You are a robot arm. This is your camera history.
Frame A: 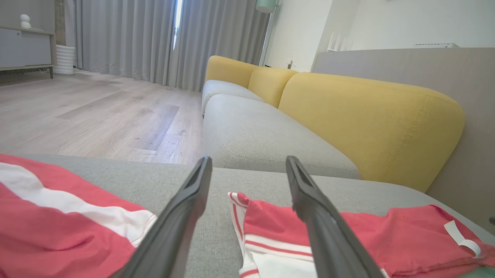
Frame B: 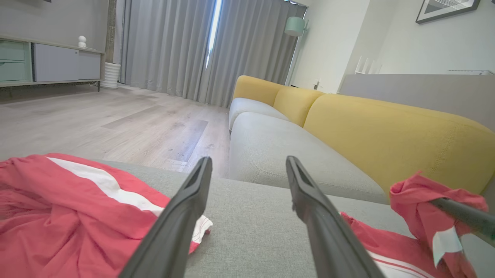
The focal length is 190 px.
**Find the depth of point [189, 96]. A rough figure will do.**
About 348 centimetres

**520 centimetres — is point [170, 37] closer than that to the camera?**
Yes

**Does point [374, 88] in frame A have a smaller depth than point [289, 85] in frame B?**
Yes

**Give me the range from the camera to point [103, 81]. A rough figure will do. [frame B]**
About 253 centimetres

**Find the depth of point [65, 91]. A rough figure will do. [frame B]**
About 202 centimetres

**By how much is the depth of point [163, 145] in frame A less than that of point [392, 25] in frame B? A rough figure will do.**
40 centimetres

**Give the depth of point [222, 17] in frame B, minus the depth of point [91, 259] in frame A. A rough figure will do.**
296 centimetres

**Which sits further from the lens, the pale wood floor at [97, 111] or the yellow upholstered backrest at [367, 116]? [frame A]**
The pale wood floor

